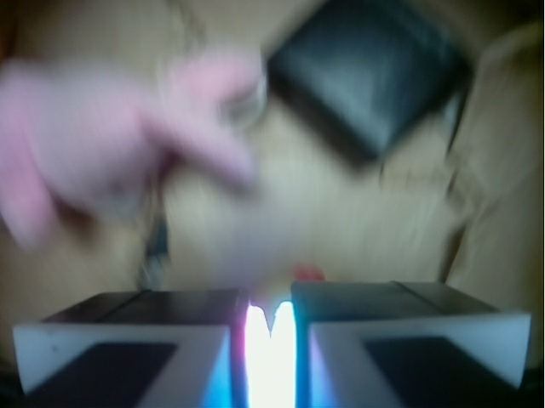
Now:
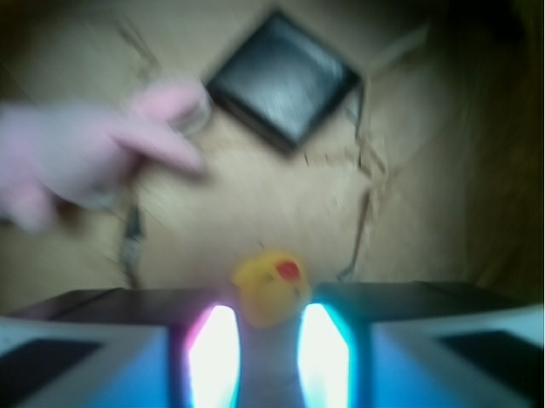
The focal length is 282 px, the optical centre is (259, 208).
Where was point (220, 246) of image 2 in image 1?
[261, 278]
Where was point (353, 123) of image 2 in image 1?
[445, 135]
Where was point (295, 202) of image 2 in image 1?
[363, 231]
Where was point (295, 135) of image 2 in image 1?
[381, 140]
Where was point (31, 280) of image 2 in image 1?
[32, 295]
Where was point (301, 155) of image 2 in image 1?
[377, 171]
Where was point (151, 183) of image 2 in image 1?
[183, 191]
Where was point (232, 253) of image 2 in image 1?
[276, 290]
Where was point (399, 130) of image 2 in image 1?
[505, 148]
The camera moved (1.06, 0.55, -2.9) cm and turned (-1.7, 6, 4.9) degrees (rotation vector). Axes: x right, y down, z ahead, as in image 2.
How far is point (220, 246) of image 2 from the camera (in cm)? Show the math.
Match in image 1: (261, 278)
Lens distortion: small
Corrected for the turn = (261, 278) rotated by (1.7, -6, -4.9) degrees = (237, 270)
Parallax in y = 270 − 246 = 24 px
Pixels from centre = 270 − 208 = 62 px
Depth = (focal length × move down − pixels from centre × move ahead) / parallax = (282 × 0.55 − 62 × (-2.9)) / 24 = (155.1 − (-179.8)) / 24 = 334.9 / 24 = 14.0 cm
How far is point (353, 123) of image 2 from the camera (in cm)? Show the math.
Match in image 1: (445, 135)
Lens distortion: too large to triangulate
Depth by eye ≈ 13.6 cm
